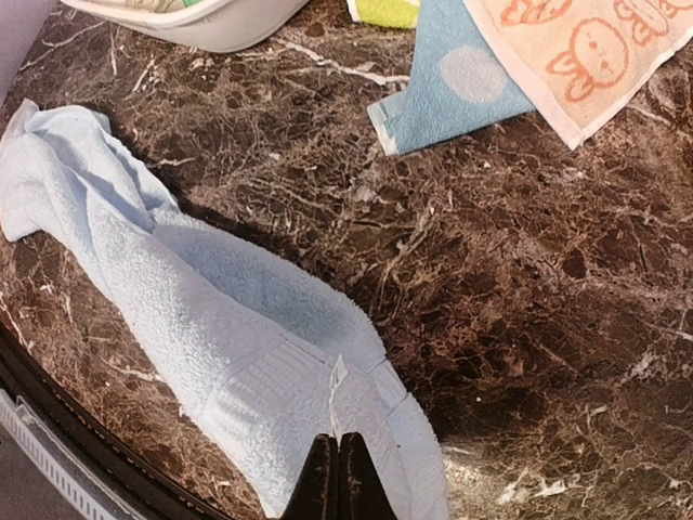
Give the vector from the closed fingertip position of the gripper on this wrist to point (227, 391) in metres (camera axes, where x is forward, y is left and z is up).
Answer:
(0.079, 0.055, -0.013)

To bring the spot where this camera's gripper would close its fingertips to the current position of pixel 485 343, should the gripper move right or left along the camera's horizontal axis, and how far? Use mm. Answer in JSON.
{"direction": "right", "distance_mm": 83}

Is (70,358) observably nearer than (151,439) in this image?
No

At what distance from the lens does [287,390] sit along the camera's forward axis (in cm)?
16.9

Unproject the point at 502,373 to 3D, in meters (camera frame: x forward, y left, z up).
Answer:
(0.188, -0.093, -0.063)

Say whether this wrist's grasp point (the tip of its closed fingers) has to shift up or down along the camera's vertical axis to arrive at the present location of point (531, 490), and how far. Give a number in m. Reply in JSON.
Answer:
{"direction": "down", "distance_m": 0.085}

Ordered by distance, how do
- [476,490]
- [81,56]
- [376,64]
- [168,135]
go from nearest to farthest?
[476,490]
[376,64]
[168,135]
[81,56]

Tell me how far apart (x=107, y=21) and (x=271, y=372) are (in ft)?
1.59

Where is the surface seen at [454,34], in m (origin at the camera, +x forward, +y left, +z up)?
(0.206, -0.078, 0.150)

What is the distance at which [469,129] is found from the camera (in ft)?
0.66

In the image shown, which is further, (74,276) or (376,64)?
(74,276)

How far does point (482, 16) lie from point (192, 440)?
35.5 cm

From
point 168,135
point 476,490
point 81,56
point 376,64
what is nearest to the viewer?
point 476,490

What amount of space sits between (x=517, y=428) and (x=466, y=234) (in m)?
0.12

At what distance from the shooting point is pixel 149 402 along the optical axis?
247 millimetres

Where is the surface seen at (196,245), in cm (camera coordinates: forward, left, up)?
(23.9, 9.5, 1.0)

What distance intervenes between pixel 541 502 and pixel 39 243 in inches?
19.71

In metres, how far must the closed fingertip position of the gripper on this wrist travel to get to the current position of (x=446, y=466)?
0.13

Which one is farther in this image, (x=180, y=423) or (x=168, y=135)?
(x=168, y=135)

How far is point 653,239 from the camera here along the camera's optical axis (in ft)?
0.56

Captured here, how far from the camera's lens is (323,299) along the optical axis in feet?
0.70

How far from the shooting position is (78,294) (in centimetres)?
28.5

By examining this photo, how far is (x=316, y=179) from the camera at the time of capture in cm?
23.4

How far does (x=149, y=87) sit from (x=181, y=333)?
245 millimetres

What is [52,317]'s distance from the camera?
29.4 cm

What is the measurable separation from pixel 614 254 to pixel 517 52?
0.14 meters

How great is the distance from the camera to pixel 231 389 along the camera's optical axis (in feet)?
0.57
